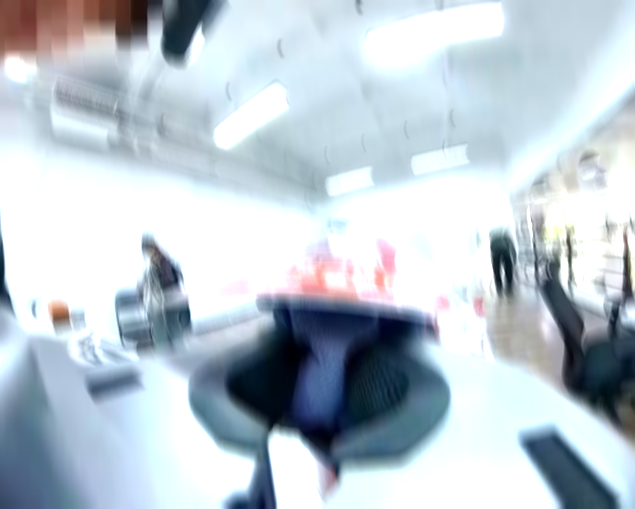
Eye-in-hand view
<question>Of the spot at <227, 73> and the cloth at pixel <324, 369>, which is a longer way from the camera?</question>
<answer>The spot at <227, 73></answer>
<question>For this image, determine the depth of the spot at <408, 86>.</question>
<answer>7.4 feet</answer>
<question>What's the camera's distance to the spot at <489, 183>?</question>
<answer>11.6 feet</answer>
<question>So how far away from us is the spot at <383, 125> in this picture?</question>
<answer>11.2 feet</answer>
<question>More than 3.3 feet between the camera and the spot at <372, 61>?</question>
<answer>Yes</answer>
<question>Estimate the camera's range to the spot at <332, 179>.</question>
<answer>17.1 feet</answer>
